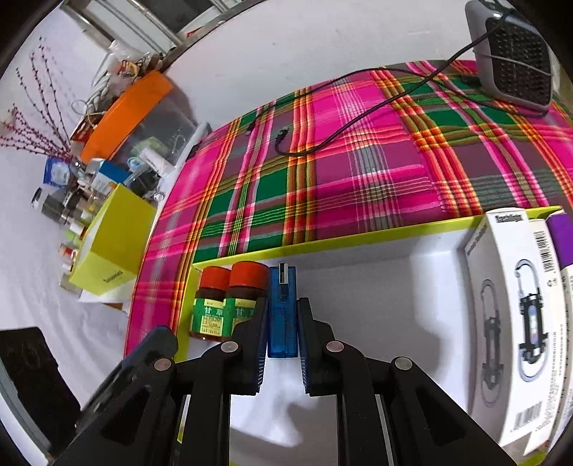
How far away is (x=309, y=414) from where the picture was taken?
10.9 cm

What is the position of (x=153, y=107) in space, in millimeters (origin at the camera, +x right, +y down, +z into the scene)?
(-288, -305, 351)

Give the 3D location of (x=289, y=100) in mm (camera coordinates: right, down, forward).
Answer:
(7, -239, 304)

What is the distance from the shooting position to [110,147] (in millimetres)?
349

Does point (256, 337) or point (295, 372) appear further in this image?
point (295, 372)

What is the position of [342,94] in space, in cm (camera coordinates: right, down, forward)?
(7.9, -20.7, 24.3)

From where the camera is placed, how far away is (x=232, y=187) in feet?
0.855

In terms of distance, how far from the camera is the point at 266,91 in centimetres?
45.5

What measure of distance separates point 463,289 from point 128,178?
24.46 inches

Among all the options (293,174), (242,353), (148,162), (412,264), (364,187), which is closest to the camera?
(242,353)

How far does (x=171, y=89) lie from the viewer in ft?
1.255

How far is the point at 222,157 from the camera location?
321mm

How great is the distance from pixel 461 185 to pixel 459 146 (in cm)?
4.7

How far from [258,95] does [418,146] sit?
469 millimetres

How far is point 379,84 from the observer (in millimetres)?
219

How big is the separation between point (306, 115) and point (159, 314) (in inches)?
12.34

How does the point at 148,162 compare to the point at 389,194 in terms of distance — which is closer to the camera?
the point at 389,194

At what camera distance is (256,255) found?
14.5cm

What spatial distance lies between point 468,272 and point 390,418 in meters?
0.097

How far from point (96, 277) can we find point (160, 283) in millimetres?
206

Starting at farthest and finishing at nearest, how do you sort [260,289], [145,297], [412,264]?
[145,297] > [260,289] > [412,264]

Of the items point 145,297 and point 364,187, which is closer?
point 364,187

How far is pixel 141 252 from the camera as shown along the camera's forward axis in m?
0.322
